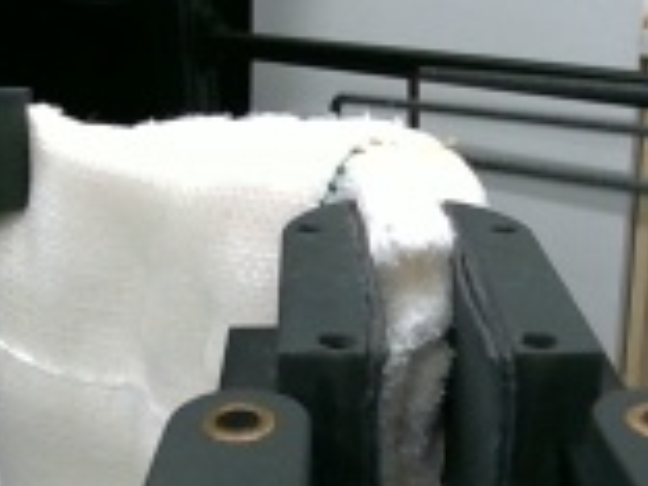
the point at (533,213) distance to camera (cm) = 157.4
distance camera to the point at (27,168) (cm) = 17.6
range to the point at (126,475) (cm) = 17.6
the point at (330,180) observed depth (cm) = 13.4
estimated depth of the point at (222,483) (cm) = 6.3
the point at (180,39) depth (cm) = 154.5
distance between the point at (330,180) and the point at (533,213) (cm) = 148.6
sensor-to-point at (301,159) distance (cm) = 14.0
